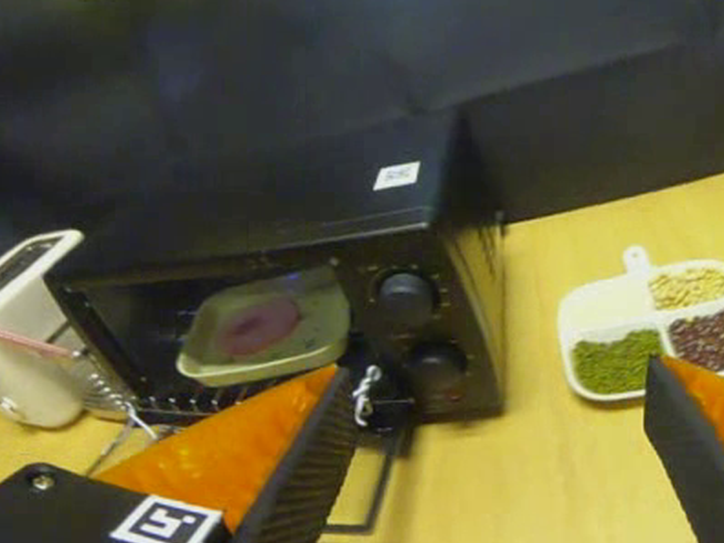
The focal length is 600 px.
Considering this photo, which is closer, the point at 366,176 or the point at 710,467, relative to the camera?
the point at 710,467

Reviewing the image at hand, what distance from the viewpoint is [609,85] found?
0.51 meters

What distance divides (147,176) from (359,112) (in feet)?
0.97

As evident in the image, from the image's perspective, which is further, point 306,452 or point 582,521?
point 582,521

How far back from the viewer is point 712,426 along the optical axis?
0.10 m

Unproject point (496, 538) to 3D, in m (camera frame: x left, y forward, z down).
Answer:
(-0.068, 0.319, 0.190)

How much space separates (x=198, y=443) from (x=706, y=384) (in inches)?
4.54

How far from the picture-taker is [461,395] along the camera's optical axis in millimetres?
412

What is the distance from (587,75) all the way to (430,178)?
10.43 inches

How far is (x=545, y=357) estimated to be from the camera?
0.45m

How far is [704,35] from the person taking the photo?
1.486 ft

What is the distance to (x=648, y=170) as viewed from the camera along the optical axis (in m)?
0.56

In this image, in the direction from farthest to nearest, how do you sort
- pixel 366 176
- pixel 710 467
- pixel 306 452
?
pixel 366 176 > pixel 306 452 > pixel 710 467

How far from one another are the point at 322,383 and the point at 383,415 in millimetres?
271

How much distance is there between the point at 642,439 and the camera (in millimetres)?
339

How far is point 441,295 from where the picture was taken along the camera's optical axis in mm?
345

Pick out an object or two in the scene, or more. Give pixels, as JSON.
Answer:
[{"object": "dish", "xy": [262, 328]}]

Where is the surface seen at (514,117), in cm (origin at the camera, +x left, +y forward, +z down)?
(-15.3, 55.4, -17.4)
